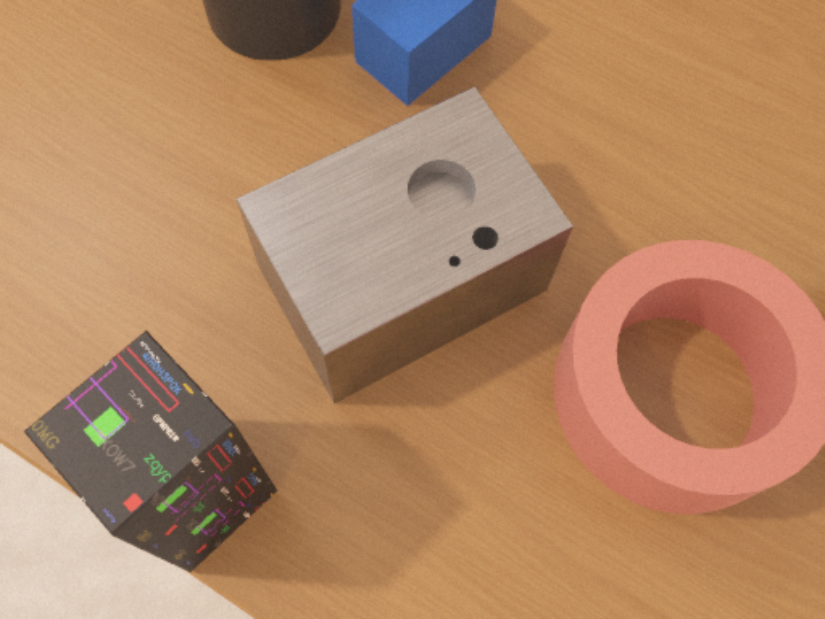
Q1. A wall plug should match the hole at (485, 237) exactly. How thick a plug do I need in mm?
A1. 11

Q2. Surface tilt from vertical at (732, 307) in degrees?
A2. 0

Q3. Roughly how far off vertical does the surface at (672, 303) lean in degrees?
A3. 0

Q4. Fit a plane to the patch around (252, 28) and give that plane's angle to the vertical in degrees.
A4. 0

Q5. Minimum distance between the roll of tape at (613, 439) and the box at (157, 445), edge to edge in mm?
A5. 132

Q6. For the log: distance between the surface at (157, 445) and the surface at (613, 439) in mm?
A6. 180

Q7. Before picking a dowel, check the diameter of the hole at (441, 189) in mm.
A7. 29

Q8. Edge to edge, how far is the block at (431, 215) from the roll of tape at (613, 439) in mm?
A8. 21

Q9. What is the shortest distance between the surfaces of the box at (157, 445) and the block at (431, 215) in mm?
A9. 45

